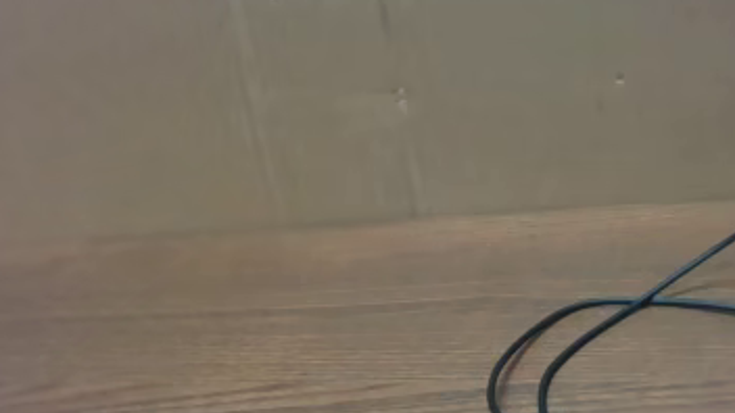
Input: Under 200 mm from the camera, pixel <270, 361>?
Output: no
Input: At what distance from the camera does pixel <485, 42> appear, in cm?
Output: 58.8 cm
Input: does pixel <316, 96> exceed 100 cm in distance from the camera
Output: no
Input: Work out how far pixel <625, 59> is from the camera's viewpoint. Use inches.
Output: 22.0 in
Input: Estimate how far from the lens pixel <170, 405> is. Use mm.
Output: 451 mm
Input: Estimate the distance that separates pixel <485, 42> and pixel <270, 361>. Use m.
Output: 0.323 m
